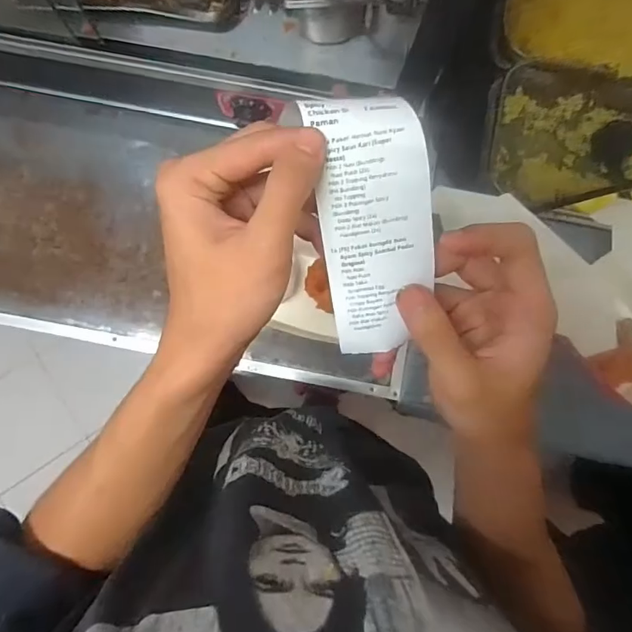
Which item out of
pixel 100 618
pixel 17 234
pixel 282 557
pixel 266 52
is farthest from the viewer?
pixel 17 234

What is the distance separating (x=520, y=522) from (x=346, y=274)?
21.2 centimetres

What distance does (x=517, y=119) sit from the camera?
2.290 feet

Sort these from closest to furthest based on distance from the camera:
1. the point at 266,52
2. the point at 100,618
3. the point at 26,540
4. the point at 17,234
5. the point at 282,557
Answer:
1. the point at 100,618
2. the point at 282,557
3. the point at 26,540
4. the point at 266,52
5. the point at 17,234

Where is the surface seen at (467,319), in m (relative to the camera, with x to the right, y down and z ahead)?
(0.091, 0.002, 0.288)

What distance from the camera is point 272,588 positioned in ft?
0.80

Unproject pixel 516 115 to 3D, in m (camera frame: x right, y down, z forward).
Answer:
(0.298, -0.300, 0.696)

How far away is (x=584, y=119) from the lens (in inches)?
26.98

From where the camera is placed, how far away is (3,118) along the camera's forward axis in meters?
0.67

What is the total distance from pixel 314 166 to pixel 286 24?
47.5 cm

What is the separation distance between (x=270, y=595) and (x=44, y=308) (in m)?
0.56

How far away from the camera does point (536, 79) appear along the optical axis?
2.212 ft

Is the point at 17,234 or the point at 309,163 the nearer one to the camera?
the point at 309,163

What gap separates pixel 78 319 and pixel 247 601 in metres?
0.54

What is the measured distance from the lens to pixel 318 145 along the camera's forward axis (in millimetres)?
210

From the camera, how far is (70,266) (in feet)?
2.16

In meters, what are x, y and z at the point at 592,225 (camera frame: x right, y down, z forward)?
(0.365, -0.122, 0.629)

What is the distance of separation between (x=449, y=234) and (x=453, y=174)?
48.3cm

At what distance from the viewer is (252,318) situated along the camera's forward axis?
223mm

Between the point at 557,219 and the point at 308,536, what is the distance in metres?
0.57

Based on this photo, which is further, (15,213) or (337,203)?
(15,213)

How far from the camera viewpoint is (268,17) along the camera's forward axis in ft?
1.89

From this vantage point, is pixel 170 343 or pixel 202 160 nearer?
pixel 202 160
